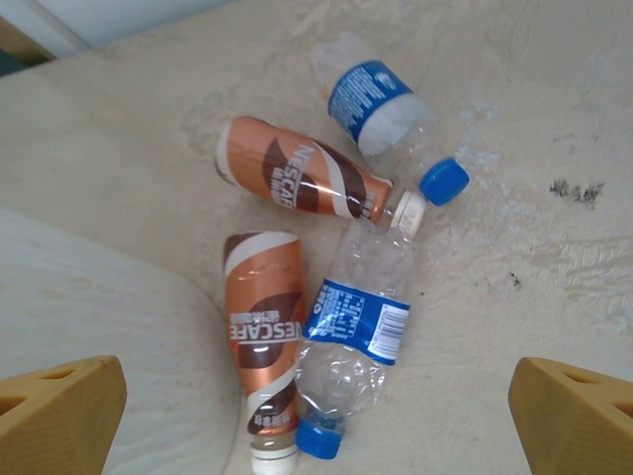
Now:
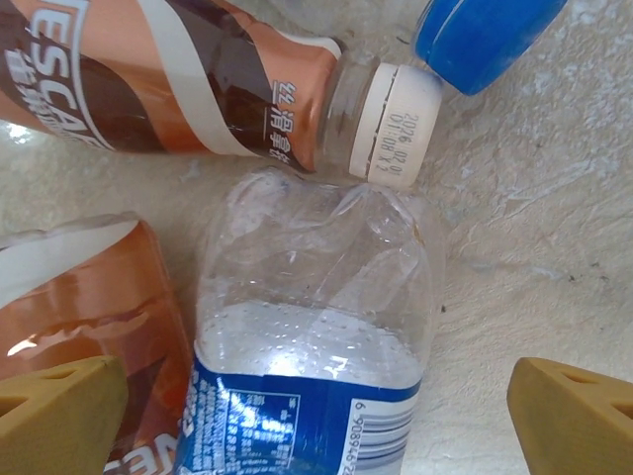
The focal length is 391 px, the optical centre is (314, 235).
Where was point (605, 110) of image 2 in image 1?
[491, 220]
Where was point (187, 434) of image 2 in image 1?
[316, 312]
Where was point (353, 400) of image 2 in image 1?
[383, 304]
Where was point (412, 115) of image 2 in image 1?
[415, 209]
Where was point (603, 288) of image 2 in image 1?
[488, 289]
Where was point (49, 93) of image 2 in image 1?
[285, 183]
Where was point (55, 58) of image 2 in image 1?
[293, 172]
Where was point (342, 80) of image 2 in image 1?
[392, 194]
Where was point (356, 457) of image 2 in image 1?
[381, 328]
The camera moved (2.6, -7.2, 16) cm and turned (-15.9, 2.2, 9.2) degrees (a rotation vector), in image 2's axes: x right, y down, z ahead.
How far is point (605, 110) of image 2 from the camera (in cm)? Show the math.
In image 1: (491, 220)
Lens distortion: small
With the camera's turn undone = (491, 220) rotated by (15.9, -2.2, -9.2) degrees = (470, 80)
Parallax in x = 470 - 605 = -135 px
Pixels from centre = 470 - 314 = 156 px
Depth = (focal length · move right - pixels from centre · move ahead) / parallax = (391 · 2.6 - 156 · 16) / (-135) = (1016.6 - 2496) / (-135) = -1479.4 / (-135) = 11.0 cm
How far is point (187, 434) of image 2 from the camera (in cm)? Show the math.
In image 1: (316, 312)
Lens distortion: small
With the camera's turn undone = (316, 312) rotated by (15.9, -2.2, -9.2) degrees = (304, 203)
Parallax in y = 203 - 434 = -231 px
Pixels from centre = 203 - 235 = -32 px
Depth = (focal length · move down - pixels from centre · move ahead) / parallax = (391 · (-7.2) - (-32) · 16) / (-231) = (-2815.2 - (-512)) / (-231) = -2303.2 / (-231) = 10.0 cm
